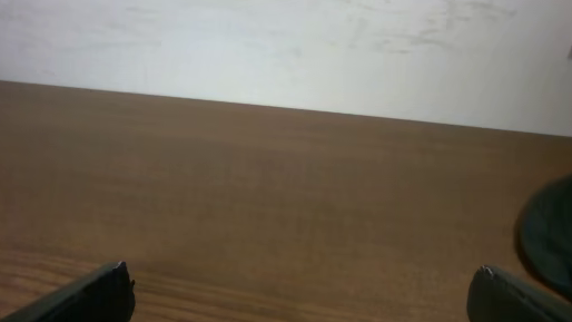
point <258, 147> depth from viewpoint - 0.514 metres
point <405, 221> vs point <455, 266> farther - Point <405, 221>
lens-to-point <316, 99> distance - 0.621 metres
